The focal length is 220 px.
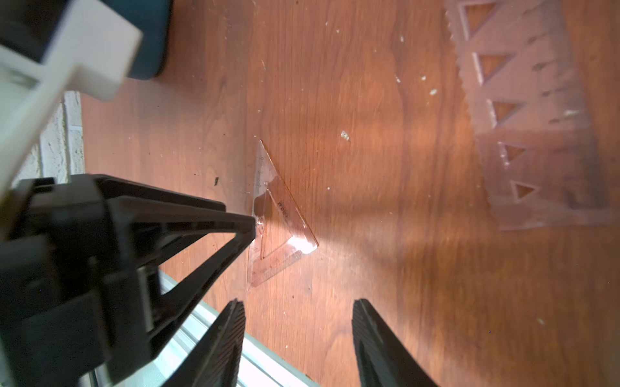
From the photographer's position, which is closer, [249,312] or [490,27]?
[490,27]

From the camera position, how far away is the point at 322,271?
5.47 inches

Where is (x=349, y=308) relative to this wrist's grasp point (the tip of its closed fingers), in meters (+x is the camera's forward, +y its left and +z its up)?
(0.034, -0.028, -0.014)

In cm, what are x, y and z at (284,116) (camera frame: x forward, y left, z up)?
(15.0, 1.2, 4.8)

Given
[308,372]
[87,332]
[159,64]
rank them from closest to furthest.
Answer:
[87,332], [308,372], [159,64]

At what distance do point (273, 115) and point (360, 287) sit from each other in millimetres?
120

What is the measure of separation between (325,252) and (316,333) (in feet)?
0.176

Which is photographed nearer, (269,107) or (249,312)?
(269,107)

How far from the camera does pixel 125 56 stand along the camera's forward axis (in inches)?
3.83

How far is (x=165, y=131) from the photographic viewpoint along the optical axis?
0.252 meters

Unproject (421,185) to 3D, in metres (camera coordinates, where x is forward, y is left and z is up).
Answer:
(0.104, -0.057, 0.002)

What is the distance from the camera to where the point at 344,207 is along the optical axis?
0.128 m

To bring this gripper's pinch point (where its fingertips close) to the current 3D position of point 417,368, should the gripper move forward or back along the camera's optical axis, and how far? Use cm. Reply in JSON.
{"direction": "back", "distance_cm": 3.5}

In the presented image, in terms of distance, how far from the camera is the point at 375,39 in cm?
11.3

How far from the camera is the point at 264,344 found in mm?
174

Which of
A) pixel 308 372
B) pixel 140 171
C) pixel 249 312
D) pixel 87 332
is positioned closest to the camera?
pixel 87 332

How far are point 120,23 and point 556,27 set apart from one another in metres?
0.171

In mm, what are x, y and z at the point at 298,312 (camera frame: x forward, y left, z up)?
(153, 3, -80)

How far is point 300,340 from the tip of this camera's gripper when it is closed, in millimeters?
75

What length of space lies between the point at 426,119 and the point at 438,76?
1.8 cm

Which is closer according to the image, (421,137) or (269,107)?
(421,137)

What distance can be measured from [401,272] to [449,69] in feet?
0.302

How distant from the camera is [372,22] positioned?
113mm

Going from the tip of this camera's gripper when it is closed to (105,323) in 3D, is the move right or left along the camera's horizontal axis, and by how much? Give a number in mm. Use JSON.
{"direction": "left", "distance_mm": 79}

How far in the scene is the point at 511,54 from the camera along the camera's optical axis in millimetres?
84

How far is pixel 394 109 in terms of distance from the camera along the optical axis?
0.109 meters

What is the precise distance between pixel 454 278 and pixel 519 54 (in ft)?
0.290
